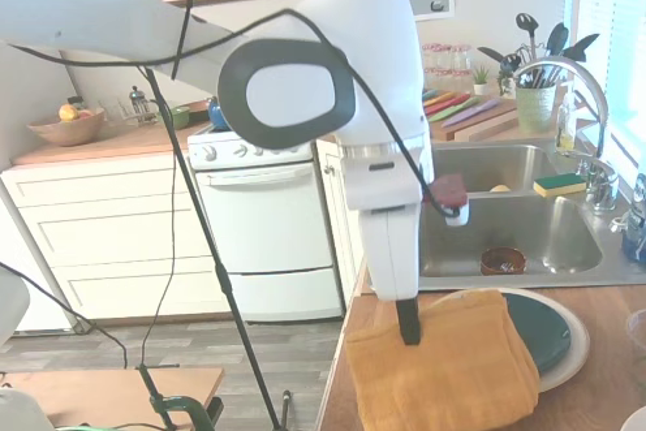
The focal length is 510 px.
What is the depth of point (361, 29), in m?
0.41
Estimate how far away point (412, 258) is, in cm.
42.6
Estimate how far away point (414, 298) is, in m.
0.53
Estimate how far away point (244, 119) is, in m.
0.41
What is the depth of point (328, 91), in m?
0.41
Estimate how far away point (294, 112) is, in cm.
40.8
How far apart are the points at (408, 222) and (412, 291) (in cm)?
6.0
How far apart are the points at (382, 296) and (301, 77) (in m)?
0.19
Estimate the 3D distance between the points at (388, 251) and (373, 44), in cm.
16.7
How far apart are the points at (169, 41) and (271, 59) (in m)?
0.15
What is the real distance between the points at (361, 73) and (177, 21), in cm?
19.5
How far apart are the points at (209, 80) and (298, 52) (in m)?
0.15
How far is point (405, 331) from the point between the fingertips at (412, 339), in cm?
2.0
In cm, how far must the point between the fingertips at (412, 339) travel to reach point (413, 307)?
5.0
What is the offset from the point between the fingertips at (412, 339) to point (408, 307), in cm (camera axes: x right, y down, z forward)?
-0.6, -3.6, -3.4
